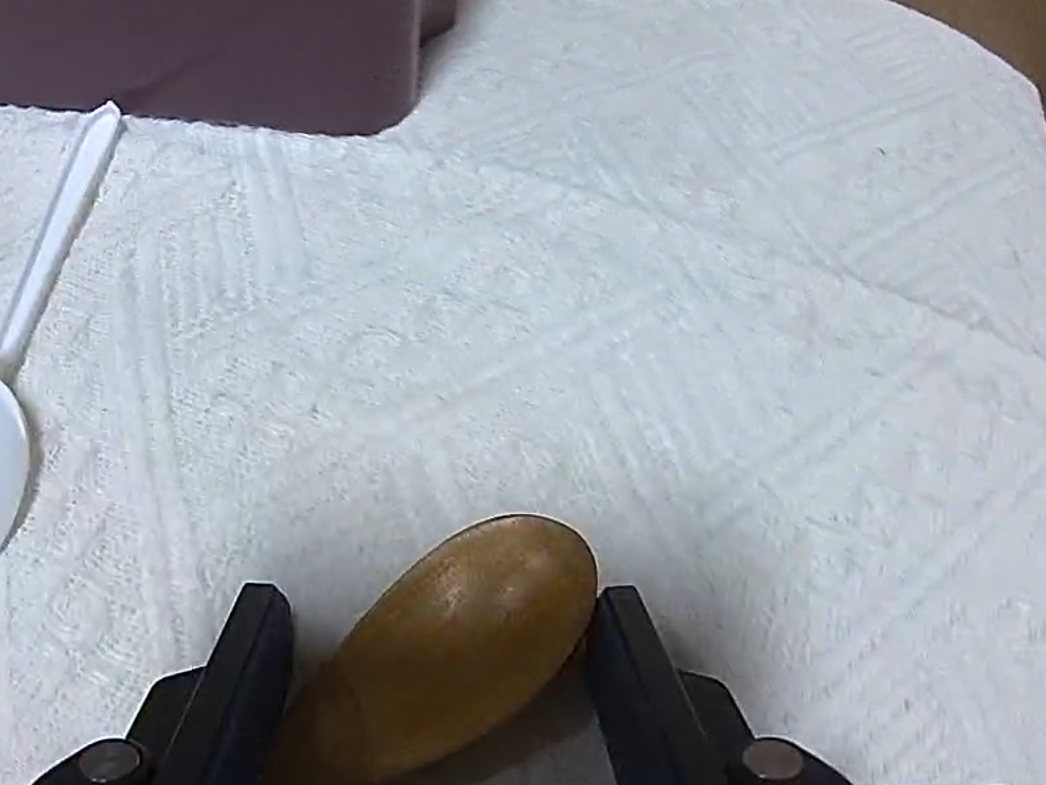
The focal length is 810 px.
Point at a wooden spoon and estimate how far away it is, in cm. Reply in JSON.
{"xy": [455, 646], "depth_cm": 10.6}
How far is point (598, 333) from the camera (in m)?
0.157
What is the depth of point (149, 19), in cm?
17.2
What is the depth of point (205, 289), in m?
0.164
